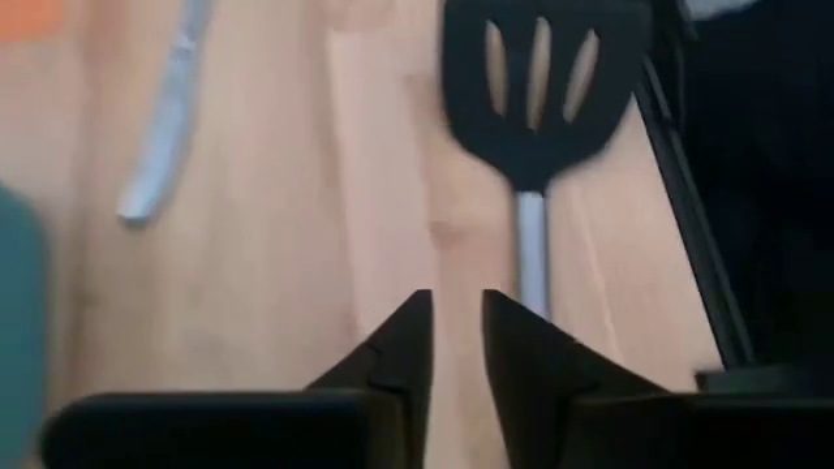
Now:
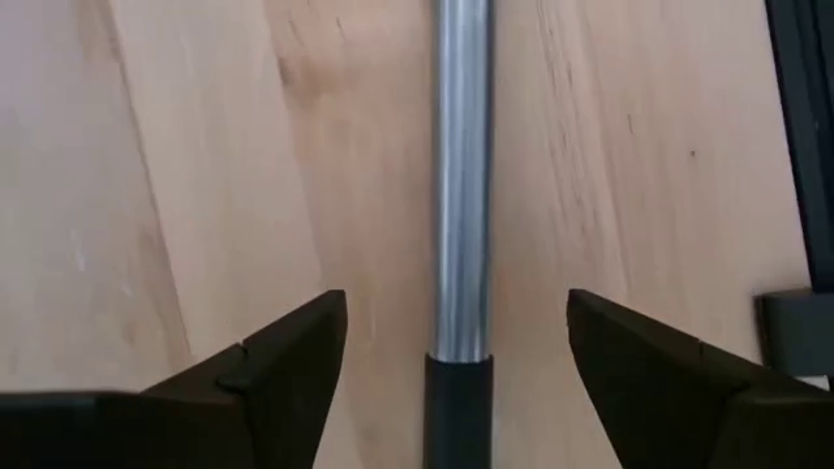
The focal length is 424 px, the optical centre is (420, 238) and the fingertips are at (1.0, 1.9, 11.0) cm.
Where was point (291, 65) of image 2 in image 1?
[438, 226]
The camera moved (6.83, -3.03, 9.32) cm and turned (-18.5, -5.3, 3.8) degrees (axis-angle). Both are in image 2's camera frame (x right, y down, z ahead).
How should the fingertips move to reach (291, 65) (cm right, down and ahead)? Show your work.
In image 1: (438, 226)
Lens distortion: small
Without the rotation = (438, 226) rotated by (18.5, 5.3, -3.8) degrees = (475, 79)
Disparity in x = 475 - 291 = 184 px
Pixels from centre = 475 - 420 = 55 px
Depth = (focal length * move right - pixels from centre * move ahead) / disparity = (424 * 6.83 - 55 * 9.32) / 184 = (2895.92 - 512.6) / 184 = 2383.32 / 184 = 13.0 cm
Right of the camera = (x - centre x) * depth / focal length = (291 - 420) * 13.0 / 424 = -4.0 cm
Down from the camera = (y - centre y) * depth / focal length = (65 - 238) * 13.0 / 424 = -5.3 cm
Offset = (right, down, depth) - fingertips = (-4.0, -5.3, 13.0) - (1.0, 1.9, 11.0) = (-5.0, -7.2, 2.0) cm
Is that point where the fingertips would close? no
